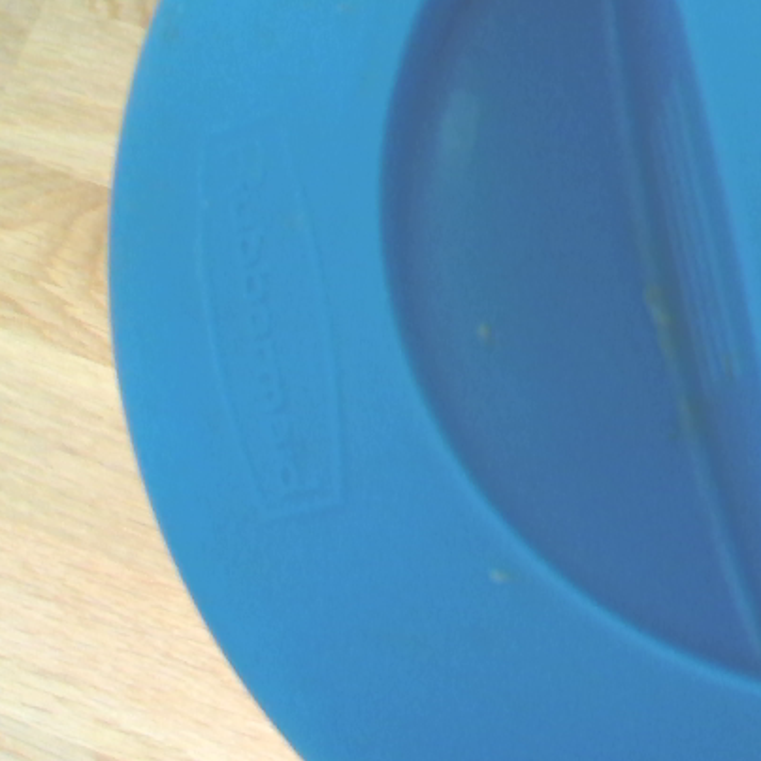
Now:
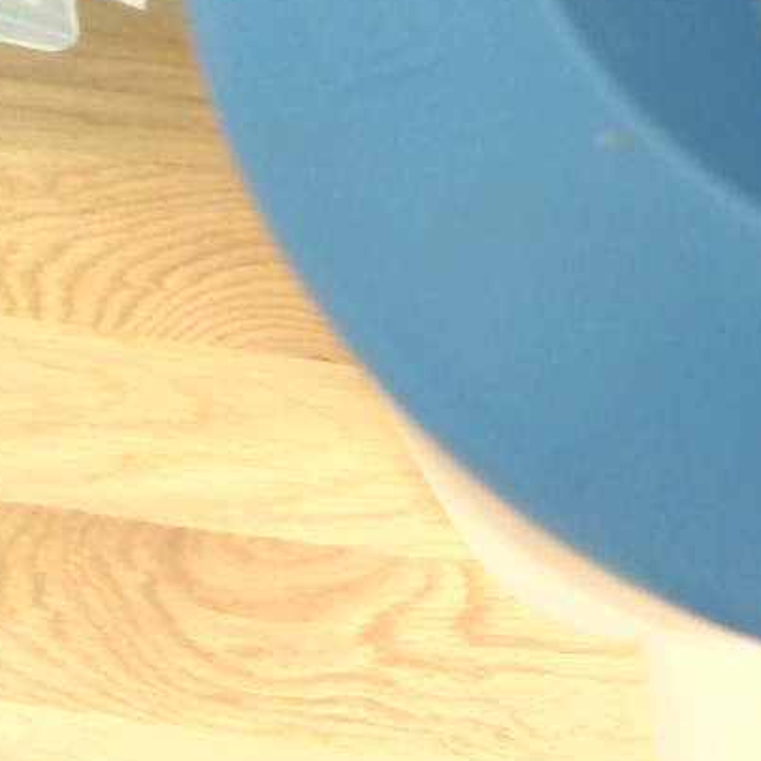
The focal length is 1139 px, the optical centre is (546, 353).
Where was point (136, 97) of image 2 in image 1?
out of view
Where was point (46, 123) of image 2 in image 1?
out of view
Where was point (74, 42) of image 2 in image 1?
out of view
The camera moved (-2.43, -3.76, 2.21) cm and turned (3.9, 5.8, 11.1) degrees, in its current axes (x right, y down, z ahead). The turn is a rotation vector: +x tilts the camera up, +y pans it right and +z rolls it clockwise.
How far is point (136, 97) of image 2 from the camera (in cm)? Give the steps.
Same point in image 1: out of view, so can't triangulate
Depth by eye ≈ 34.3 cm
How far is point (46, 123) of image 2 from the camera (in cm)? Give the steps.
Same point in image 1: out of view, so can't triangulate
Depth by eye ≈ 34.0 cm
